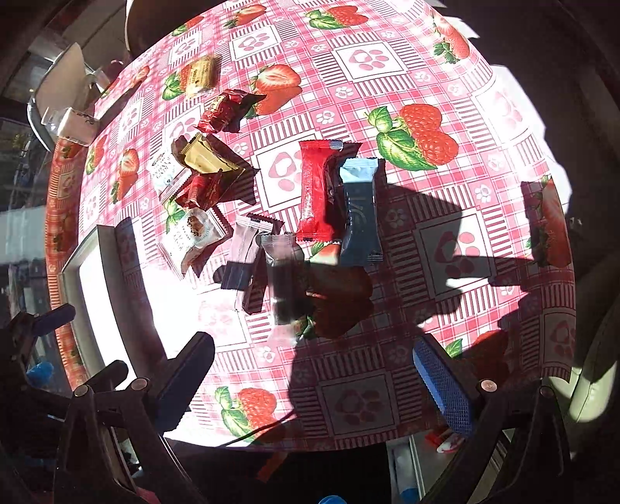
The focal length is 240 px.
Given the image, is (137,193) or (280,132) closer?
(280,132)

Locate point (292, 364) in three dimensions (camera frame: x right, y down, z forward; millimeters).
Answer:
(-23, 117, 263)

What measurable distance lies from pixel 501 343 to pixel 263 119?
40.2cm

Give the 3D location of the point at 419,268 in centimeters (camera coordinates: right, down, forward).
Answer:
(11.1, 0.4, 23.2)

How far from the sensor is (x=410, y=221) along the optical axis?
0.756ft

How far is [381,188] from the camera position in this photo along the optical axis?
0.233m

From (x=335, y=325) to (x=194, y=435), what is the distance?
0.322 meters

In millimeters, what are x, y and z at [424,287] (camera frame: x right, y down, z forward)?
(117, 24, 232)

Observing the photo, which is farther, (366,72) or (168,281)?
(168,281)

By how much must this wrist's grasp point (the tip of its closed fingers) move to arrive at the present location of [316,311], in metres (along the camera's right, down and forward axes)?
(0.003, 0.013, 0.120)

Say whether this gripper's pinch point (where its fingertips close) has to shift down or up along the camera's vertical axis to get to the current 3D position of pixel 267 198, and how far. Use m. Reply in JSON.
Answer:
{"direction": "up", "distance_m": 0.109}

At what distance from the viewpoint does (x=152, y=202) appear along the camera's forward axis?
28.4 centimetres

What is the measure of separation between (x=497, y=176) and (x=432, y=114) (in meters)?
0.106

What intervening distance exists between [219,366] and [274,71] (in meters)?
0.402

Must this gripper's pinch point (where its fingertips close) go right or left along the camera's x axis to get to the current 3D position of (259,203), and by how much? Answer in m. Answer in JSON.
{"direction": "left", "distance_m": 0.060}

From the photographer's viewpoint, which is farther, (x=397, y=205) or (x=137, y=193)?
(x=137, y=193)

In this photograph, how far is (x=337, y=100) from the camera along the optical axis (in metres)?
0.233

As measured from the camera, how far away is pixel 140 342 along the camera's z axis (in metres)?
0.291

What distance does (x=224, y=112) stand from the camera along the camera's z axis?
0.242 m

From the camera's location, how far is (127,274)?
11.72 inches

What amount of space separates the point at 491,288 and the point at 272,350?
0.874 ft

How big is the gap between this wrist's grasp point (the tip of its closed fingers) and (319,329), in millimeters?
127

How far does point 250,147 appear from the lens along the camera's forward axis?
25.4 centimetres

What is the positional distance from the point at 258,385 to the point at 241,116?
34.2cm

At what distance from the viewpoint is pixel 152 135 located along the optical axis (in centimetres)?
27.9
